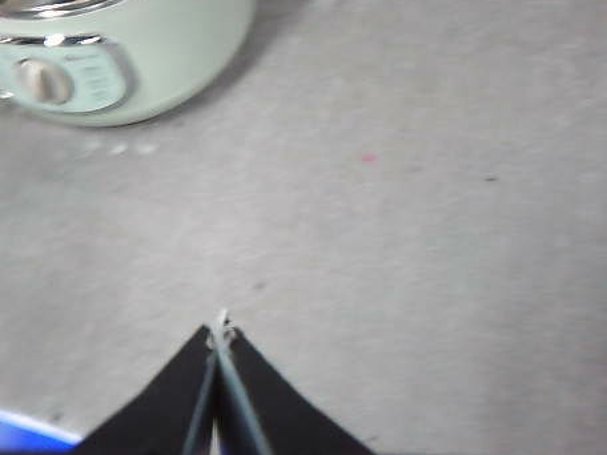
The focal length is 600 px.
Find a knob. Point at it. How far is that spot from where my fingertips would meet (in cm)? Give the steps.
Where the fingertips would meet: pixel (228, 366), depth ≈ 12.3 cm
Knob: pixel (45, 81), depth ≈ 43.0 cm
Forward = object depth − fingertip depth = 43.0 − 12.3 = 30.7 cm
Right of the fingertips ≈ -12.8 cm
Down from the fingertips ≈ -13.1 cm
Total distance = √(forward² + right² + down²) = √(30.7² + (-12.8)² + (-13.1)²) = 35.7 cm
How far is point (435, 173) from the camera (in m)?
0.446
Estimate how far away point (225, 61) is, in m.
0.494
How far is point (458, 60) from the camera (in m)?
0.492
